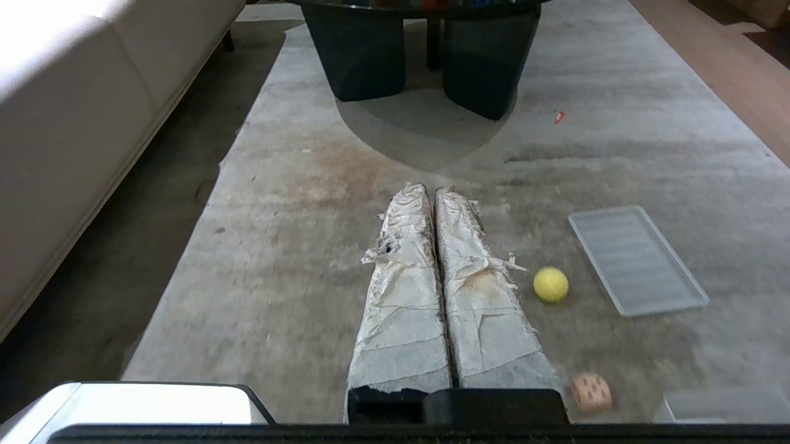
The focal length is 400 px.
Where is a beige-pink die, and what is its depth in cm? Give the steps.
Pixel: (592, 393)
Edge pixels: (574, 398), (608, 386)
Size in pixels = √((608 - 574)² + (398 - 386)²) = 36 px
Actual size ≈ 5.7 cm
Distance = focal length × actual size / size in pixels = 400 × 5.7 / 36 = 63.3 cm
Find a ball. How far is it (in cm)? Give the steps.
Pixel: (550, 284)
Edge pixels: (551, 266), (551, 303)
Size in pixels = 303 - 266 = 37 px
Actual size ≈ 7.4 cm
Distance = focal length × actual size / size in pixels = 400 × 7.4 / 37 = 80.0 cm
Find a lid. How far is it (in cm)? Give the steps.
Pixel: (636, 259)
Edge pixels: (604, 208), (668, 311)
Size in pixels = √((668 - 604)² + (311 - 208)²) = 121 px
Actual size ≈ 27.4 cm
Distance = focal length × actual size / size in pixels = 400 × 27.4 / 121 = 90.6 cm
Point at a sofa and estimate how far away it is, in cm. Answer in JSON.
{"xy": [74, 123], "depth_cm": 78.4}
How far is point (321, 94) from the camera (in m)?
1.385
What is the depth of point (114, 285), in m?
0.894
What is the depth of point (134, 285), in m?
0.892
